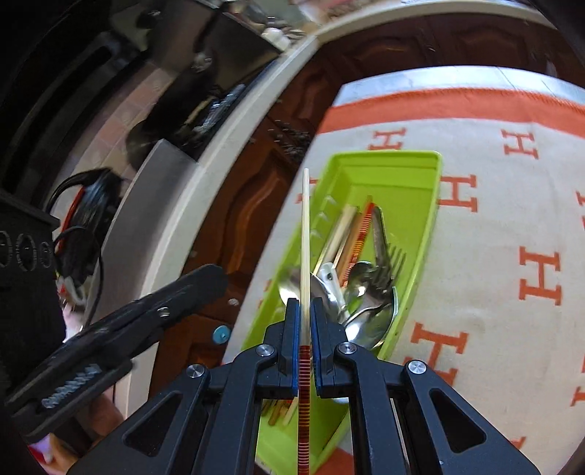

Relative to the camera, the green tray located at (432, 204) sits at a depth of 14.1 cm.
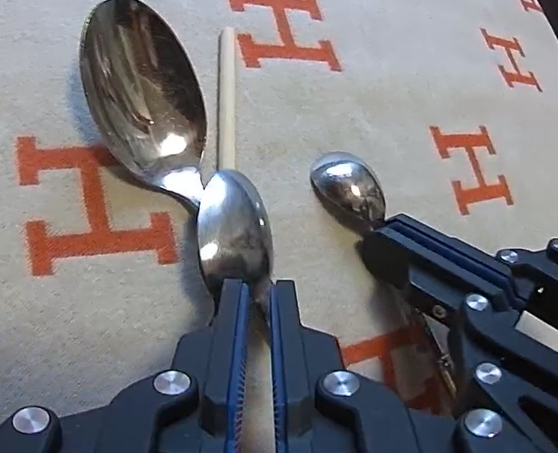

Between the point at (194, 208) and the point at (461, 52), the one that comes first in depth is the point at (194, 208).
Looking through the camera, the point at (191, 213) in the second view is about 14.7 cm away.
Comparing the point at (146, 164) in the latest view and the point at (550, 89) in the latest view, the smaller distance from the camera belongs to the point at (146, 164) in the latest view.
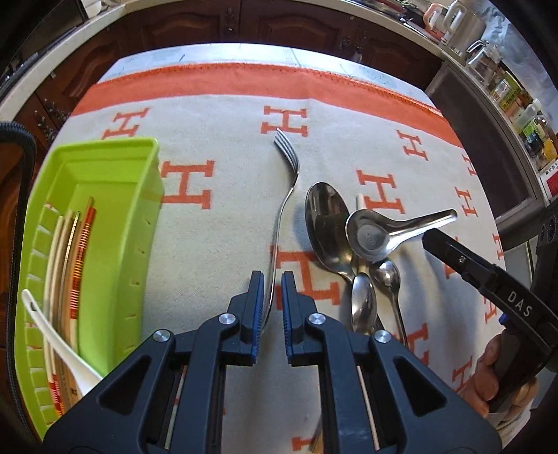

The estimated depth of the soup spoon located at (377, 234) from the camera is 15.3 cm.
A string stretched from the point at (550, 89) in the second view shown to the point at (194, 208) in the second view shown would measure 27.8 cm.
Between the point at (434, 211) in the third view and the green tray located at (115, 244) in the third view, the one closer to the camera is the green tray located at (115, 244) in the third view.
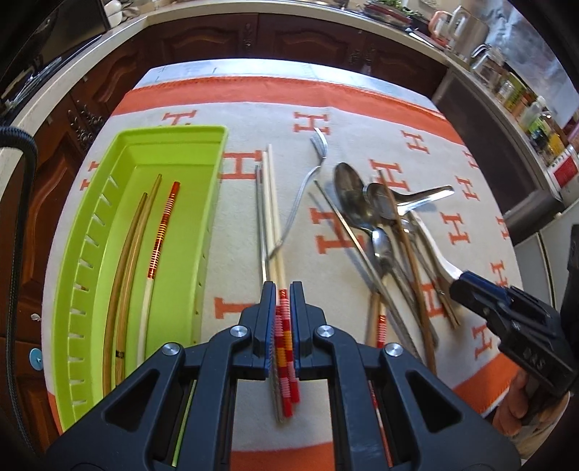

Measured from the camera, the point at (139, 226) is 16.6 cm away.
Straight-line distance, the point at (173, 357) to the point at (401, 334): 18.0 cm.
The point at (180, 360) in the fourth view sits 6.2 cm from the camera.
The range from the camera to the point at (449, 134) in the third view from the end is 21.3 cm.
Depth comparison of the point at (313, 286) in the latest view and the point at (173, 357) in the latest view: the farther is the point at (313, 286) in the latest view.
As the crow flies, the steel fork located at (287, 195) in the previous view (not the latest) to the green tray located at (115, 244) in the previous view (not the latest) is 13.9 cm.
